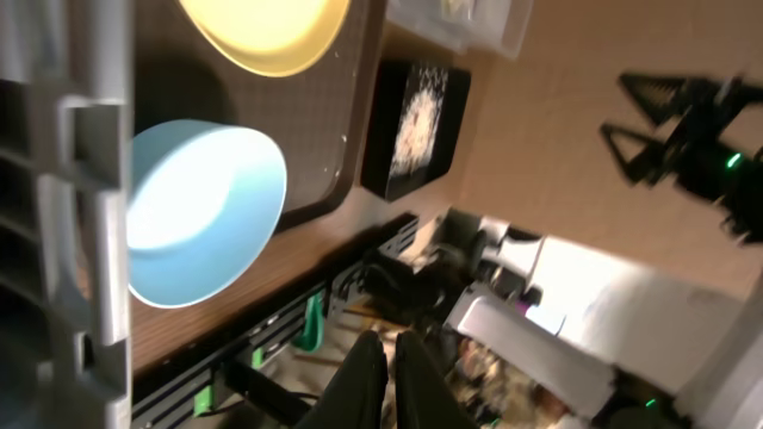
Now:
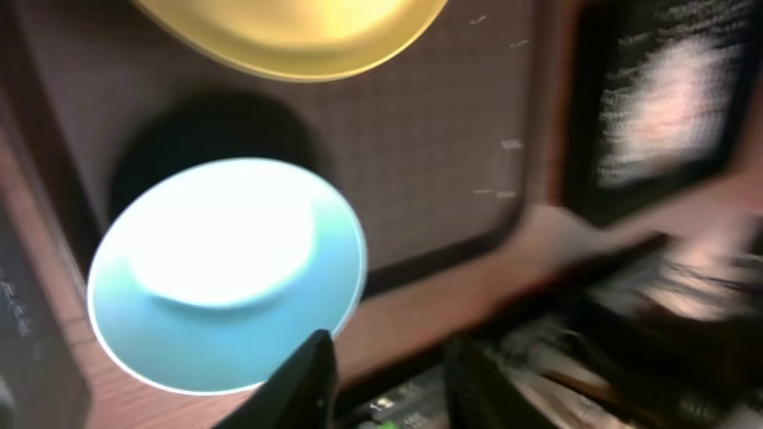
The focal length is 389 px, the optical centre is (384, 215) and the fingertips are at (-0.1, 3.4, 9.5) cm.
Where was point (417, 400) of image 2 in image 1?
[277, 329]
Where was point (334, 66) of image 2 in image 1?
[263, 67]
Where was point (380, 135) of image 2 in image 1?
[276, 120]
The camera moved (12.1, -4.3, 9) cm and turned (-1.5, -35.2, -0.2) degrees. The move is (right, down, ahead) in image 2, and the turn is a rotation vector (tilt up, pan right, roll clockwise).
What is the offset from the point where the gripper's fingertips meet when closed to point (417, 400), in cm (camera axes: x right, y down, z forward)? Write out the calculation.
In image 1: (277, 329)
Lens distortion: small
Corrected for the turn = (277, 329) rotated by (1.5, 35.2, 0.2) degrees = (524, 320)
Parallax in x = 524 − 417 = 107 px
Pixels from centre = 524 − 384 = 140 px
Depth = (focal length × move right − pixels from centre × move ahead) ÷ parallax = (389 × 12.1 − 140 × 9) ÷ 107 = (4706.9 − 1260) ÷ 107 = 3446.9 ÷ 107 = 32.2 cm
Right of the camera ≈ 2.8 cm
Down from the camera ≈ 15.5 cm
Offset = (right, down, depth) − fingertips = (2.8, 15.5, 32.2) − (-0.1, 3.4, 9.5) = (2.9, 12.1, 22.7) cm
Is that point where the fingertips would close? no
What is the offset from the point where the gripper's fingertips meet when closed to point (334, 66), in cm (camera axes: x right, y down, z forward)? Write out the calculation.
In image 1: (263, 67)
Lens distortion: small
Corrected for the turn = (263, 67) rotated by (1.5, 35.2, 0.2) degrees = (510, 54)
Parallax in x = 510 − 334 = 176 px
Pixels from centre = 510 − 384 = 126 px
Depth = (focal length × move right − pixels from centre × move ahead) ÷ parallax = (389 × 12.1 − 126 × 9) ÷ 176 = (4706.9 − 1134) ÷ 176 = 3572.9 ÷ 176 = 20.3 cm
Right of the camera = (x − centre x) × depth ÷ focal length = (334 − 384) × 20.3 ÷ 389 = -2.6 cm
Down from the camera = (y − centre y) × depth ÷ focal length = (66 − 215) × 20.3 ÷ 389 = -7.8 cm
Offset = (right, down, depth) − fingertips = (-2.6, -7.8, 20.3) − (-0.1, 3.4, 9.5) = (-2.5, -11.2, 10.8) cm
Is that point where the fingertips would close? no
